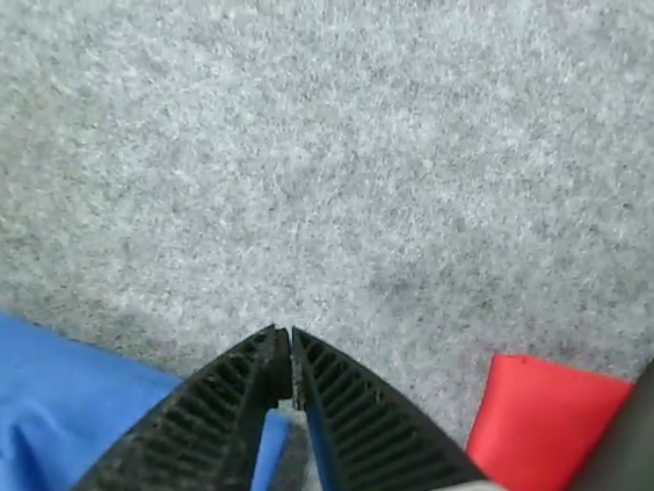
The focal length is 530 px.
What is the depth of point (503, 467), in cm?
15.1
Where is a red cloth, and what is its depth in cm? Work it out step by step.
Position in the image: (545, 412)
Edge pixels: (486, 391), (587, 454)
Size in pixels = √((587 - 486)² + (454 - 391)²) = 119 px
Physical size ≈ 3.2 cm
Distance = focal length × physical size / size in pixels = 530 × 3.2 / 119 = 14.3 cm
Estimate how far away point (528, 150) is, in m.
0.16
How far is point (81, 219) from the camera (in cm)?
16.0
